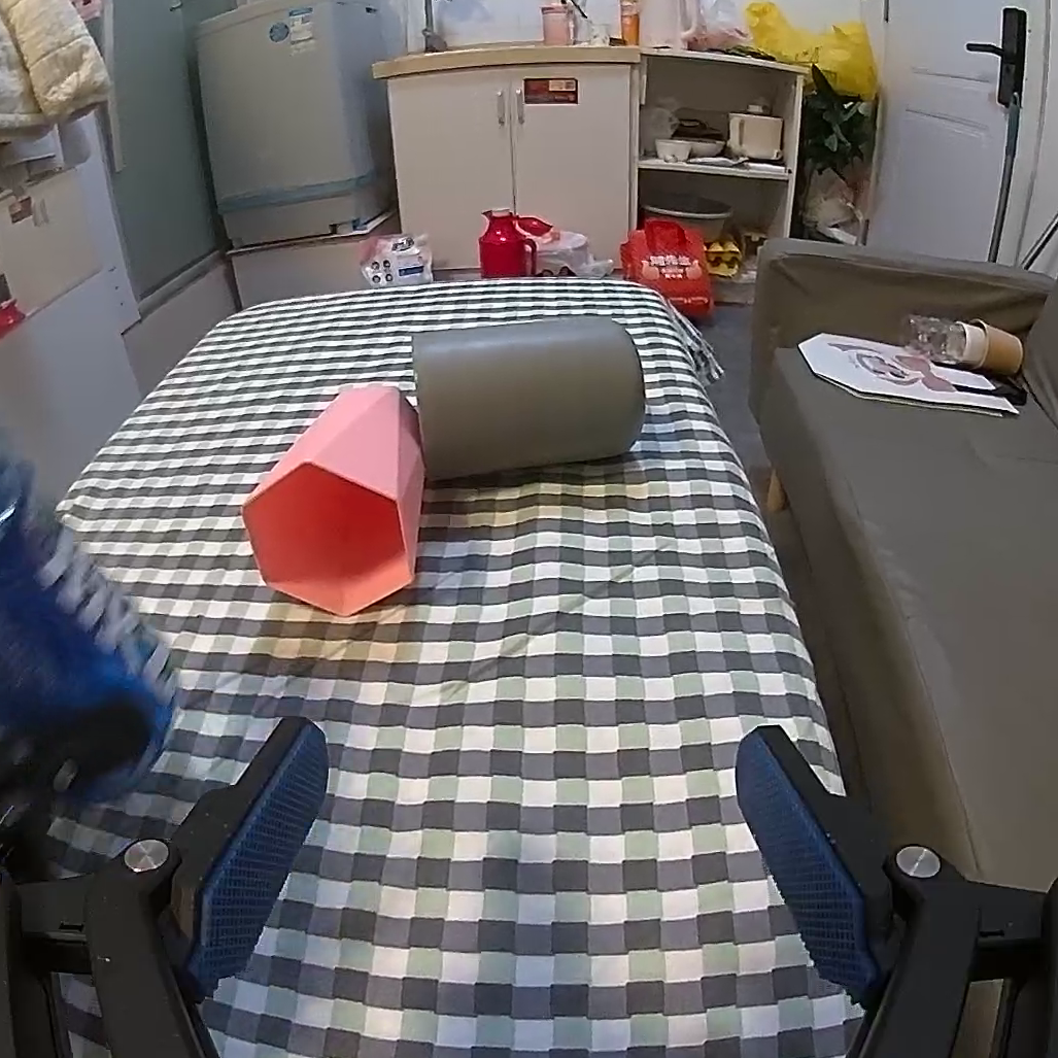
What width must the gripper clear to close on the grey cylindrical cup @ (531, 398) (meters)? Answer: The real-world width of the grey cylindrical cup @ (531, 398) is close to 0.068 meters.
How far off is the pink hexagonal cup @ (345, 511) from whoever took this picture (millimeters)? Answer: Looking through the camera, the pink hexagonal cup @ (345, 511) is about 223 millimeters away.
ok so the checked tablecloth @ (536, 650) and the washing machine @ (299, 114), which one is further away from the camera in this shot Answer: Seen from the camera, of the checked tablecloth @ (536, 650) and the washing machine @ (299, 114) the further one is the washing machine.
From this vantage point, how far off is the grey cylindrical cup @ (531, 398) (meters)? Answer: Along the camera's viewing axis, the grey cylindrical cup @ (531, 398) is 0.272 meters out.
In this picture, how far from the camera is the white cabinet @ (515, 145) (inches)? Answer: The z-distance from the camera to the white cabinet @ (515, 145) is 61.3 inches.
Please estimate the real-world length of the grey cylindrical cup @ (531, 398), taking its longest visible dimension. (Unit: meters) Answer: End to end, the grey cylindrical cup @ (531, 398) spans about 0.102 meters.
